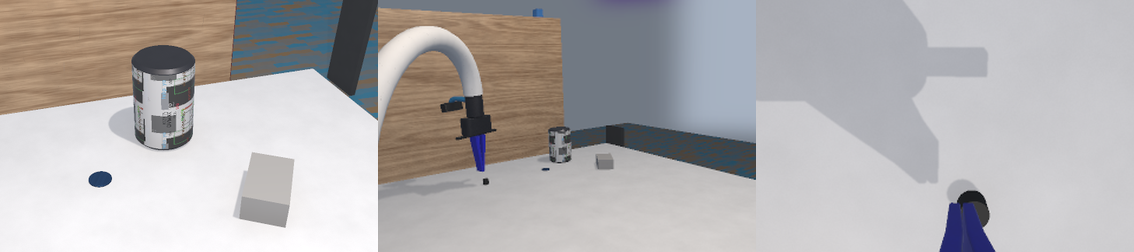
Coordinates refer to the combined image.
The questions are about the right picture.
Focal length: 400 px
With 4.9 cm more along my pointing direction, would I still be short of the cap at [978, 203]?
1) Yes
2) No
2) No

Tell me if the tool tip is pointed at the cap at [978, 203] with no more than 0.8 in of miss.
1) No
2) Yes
2) Yes

